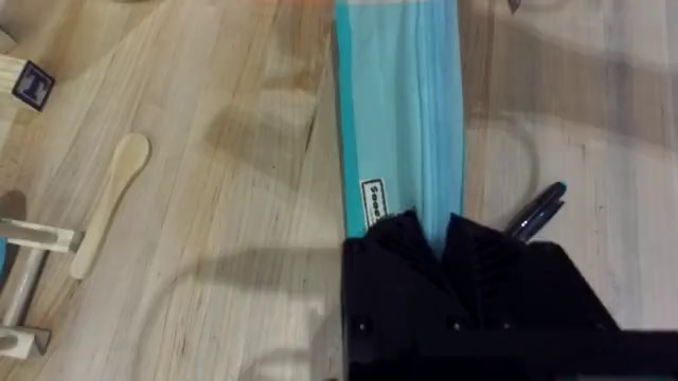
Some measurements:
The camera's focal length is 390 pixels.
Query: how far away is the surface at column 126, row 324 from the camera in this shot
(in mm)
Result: Around 262 millimeters.
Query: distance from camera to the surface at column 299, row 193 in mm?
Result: The surface at column 299, row 193 sits about 286 millimeters away.
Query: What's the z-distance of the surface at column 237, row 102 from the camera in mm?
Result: Somewhere near 306 millimeters.
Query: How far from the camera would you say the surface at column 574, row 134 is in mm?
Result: Looks like 300 millimeters.
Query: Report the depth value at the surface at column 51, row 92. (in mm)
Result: I'd estimate 307 millimeters.
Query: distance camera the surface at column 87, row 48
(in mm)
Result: It's 318 millimeters away.
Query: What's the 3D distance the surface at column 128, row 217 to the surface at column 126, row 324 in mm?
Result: Approximately 75 millimeters.
